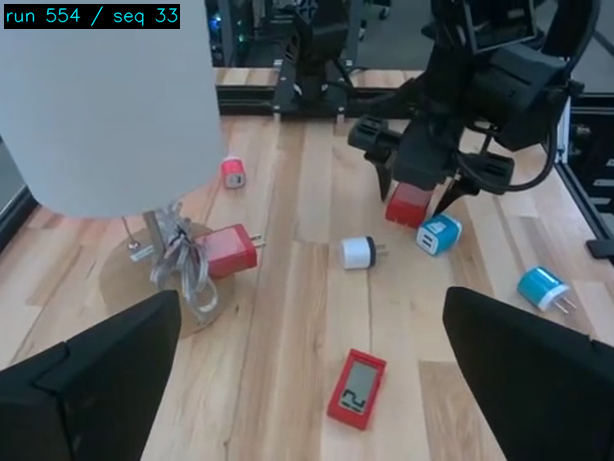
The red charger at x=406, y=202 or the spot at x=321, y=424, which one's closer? the spot at x=321, y=424
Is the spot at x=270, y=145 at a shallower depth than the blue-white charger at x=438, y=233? nope
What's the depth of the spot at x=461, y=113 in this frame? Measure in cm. 42.3 centimetres
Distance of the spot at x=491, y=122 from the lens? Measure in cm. 38.4 centimetres
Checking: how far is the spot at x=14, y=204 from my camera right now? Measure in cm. 53.5 centimetres
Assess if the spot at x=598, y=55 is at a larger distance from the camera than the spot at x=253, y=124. yep
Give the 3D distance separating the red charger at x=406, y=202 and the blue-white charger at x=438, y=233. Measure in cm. 6.3 centimetres
